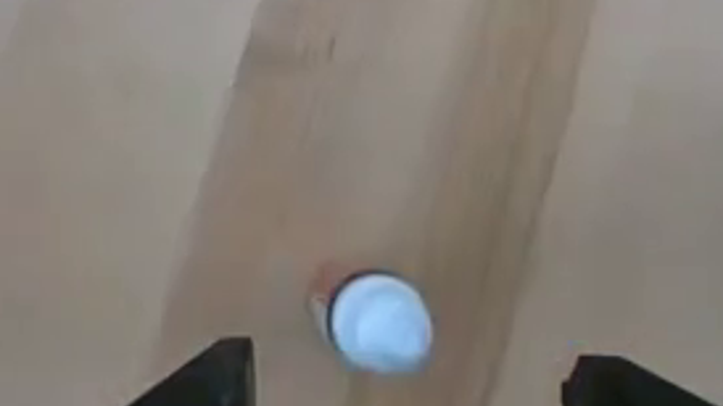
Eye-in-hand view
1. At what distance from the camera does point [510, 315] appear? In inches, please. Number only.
7.8
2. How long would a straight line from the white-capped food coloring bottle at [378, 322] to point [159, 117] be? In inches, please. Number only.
2.5
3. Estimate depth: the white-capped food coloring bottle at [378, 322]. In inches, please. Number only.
6.4
